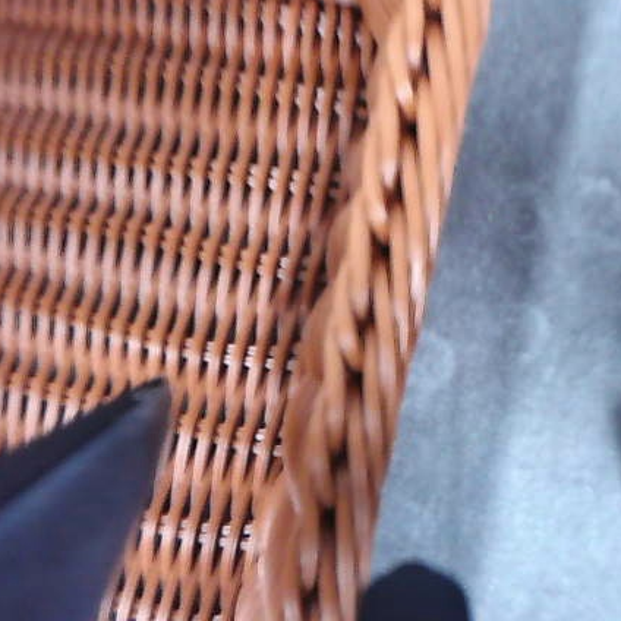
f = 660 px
(1) For the next grasp on the brown wicker basket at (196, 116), shift left or shift right?
A) left B) right
Solution: A) left
(2) If the hand keeps moving straight where it points, how far until the fingertips are level with the brown wicker basket?
A) 6.0 centimetres B) 1.4 centimetres C) 2.9 centimetres D) 0.7 centimetres
Solution: A) 6.0 centimetres
(3) Determine the vertical component, in the gripper camera image, of the brown wicker basket's offset from the gripper's pointing line.
A) 4.7 centimetres down B) 4.7 centimetres up
Solution: B) 4.7 centimetres up
